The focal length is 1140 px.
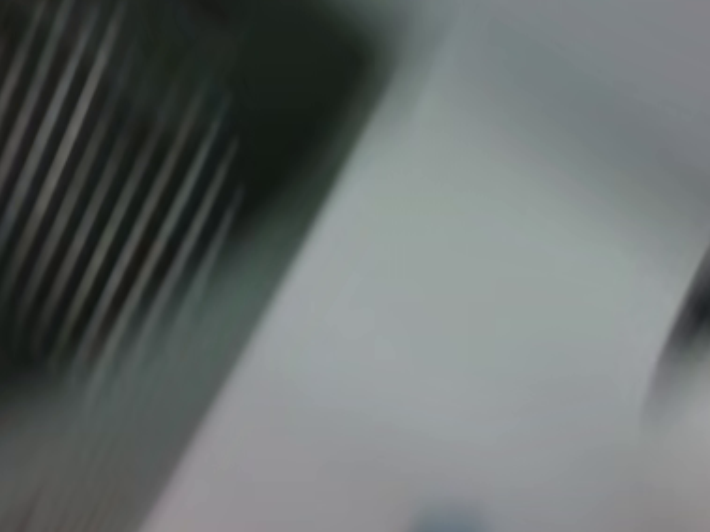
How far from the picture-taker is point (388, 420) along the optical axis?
521 millimetres

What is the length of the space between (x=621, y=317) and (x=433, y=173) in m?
0.143

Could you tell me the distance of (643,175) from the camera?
2.795ft

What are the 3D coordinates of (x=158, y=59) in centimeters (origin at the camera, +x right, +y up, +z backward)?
(-7.0, 7.4, -40.4)

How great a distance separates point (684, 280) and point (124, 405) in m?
0.562

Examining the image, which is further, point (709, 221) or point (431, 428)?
point (709, 221)

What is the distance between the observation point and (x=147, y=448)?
322 millimetres

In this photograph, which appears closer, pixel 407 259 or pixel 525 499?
pixel 525 499

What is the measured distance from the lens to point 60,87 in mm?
424

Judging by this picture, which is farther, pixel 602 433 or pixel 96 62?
pixel 602 433

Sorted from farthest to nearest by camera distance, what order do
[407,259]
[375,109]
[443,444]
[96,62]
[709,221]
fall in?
[709,221]
[407,259]
[443,444]
[96,62]
[375,109]

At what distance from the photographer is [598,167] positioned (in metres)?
0.822

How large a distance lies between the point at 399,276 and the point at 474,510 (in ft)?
0.481

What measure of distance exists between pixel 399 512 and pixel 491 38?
519 mm

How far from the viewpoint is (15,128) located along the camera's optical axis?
440 mm

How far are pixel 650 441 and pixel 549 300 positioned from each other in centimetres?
10.0

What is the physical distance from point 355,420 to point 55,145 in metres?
0.178

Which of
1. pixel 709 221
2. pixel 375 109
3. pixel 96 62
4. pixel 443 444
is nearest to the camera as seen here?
pixel 375 109

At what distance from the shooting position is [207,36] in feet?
1.291

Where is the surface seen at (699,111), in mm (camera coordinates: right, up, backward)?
(262, 118, -865)

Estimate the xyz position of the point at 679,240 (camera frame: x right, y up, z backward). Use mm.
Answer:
(227, 18, -799)

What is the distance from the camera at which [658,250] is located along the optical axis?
0.773 metres

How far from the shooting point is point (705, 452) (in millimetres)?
624
